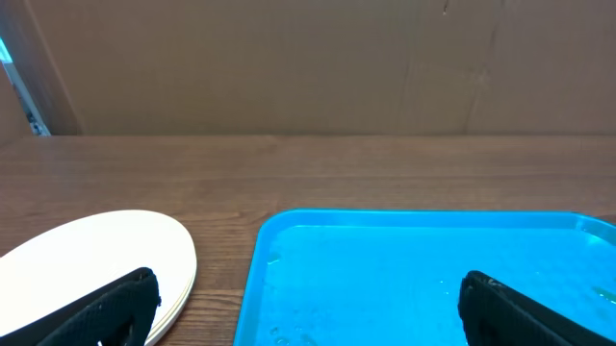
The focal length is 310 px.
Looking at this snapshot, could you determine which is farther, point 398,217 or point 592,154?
point 592,154

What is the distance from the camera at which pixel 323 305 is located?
280 millimetres

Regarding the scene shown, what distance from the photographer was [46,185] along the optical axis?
451 mm

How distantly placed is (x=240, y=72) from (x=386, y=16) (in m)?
0.270

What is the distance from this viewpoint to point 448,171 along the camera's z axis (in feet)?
1.637

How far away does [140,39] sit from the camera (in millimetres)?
537

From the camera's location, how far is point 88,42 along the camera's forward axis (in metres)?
0.540

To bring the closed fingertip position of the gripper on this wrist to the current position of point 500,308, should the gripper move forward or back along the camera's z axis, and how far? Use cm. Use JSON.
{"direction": "back", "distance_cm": 1.9}

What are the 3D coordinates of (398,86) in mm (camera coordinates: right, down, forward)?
(164, -164, 579)

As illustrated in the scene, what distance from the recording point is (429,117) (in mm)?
615

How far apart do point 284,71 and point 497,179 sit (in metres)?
0.396

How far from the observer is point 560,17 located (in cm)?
52.2

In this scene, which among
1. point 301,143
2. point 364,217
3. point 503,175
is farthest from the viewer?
point 301,143

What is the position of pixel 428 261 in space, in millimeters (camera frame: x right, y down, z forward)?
(124, 92, 327)

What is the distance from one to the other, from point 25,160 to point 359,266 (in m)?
0.576

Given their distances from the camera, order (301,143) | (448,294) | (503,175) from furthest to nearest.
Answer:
(301,143)
(503,175)
(448,294)

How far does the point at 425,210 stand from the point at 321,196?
13.9 centimetres

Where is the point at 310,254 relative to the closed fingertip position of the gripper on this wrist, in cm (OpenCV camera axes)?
(0.1, 5.2, 23.9)

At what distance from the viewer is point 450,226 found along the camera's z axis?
1.229 ft

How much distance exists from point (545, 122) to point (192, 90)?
69.8cm

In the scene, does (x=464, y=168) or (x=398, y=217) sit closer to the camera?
(x=398, y=217)

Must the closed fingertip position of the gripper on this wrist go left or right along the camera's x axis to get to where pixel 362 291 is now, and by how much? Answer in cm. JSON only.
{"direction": "right", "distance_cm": 5.0}

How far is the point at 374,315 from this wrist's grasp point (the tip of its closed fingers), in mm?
205

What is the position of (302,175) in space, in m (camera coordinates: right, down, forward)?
(-0.012, 0.002, 0.486)

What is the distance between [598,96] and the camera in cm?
59.8

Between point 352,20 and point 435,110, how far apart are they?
23.4 cm
